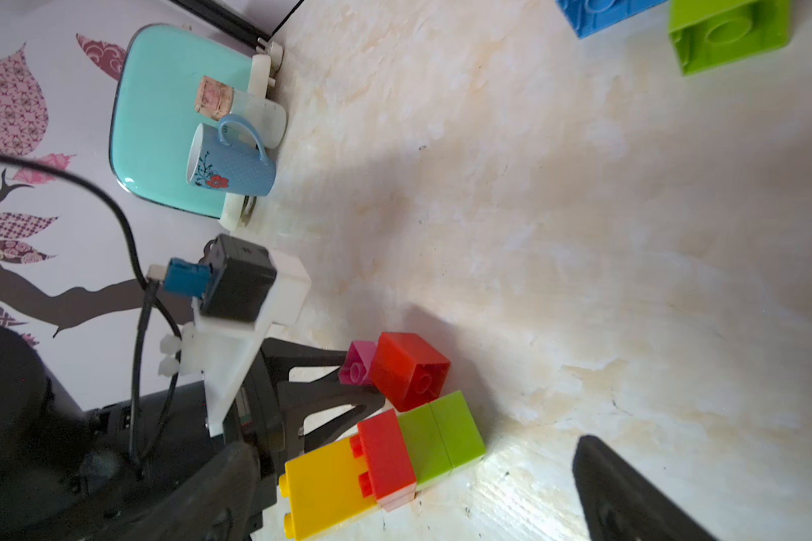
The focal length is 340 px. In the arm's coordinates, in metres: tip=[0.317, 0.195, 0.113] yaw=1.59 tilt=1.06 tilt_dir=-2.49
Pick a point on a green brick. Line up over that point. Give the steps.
Green brick: at (450, 412)
Going straight down, the gripper lands at: (569, 431)
Error right in the picture: about -0.051 m
Error up in the picture: about 0.006 m
Picture right, in the arm's axes = (cos(yaw), sin(yaw)) = (cos(1.59), sin(1.59)) = (-0.019, 1.000)
Picture up, in the arm's axes = (-sin(yaw), cos(yaw)) = (-1.000, -0.019)
Move = error right * picture right + error up * picture up = -0.051 * (-0.019, 1.000) + 0.006 * (-1.000, -0.019) = (-0.005, -0.051) m
Goal = tip + move = (0.317, 0.195) + (-0.005, -0.051) = (0.312, 0.144) m
Length of the move = sqrt((-0.005)^2 + (-0.051)^2) = 0.051 m
Lined up before moving (within 0.02 m)? 0.051 >= 0.02, so no
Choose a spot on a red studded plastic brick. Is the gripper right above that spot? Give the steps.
Red studded plastic brick: at (411, 368)
Going straight down, the gripper lands at: (569, 431)
Error right in the picture: about -0.077 m
Error up in the picture: about 0.028 m
Picture right, in the arm's axes = (cos(yaw), sin(yaw)) = (cos(1.59), sin(1.59)) = (-0.019, 1.000)
Picture up, in the arm's axes = (-sin(yaw), cos(yaw)) = (-1.000, -0.019)
Move = error right * picture right + error up * picture up = -0.077 * (-0.019, 1.000) + 0.028 * (-1.000, -0.019) = (-0.027, -0.078) m
Goal = tip + move = (0.317, 0.195) + (-0.027, -0.078) = (0.290, 0.117) m
Length of the move = sqrt((-0.027)^2 + (-0.078)^2) = 0.083 m
Lined up (within 0.02 m)? 0.083 >= 0.02, so no
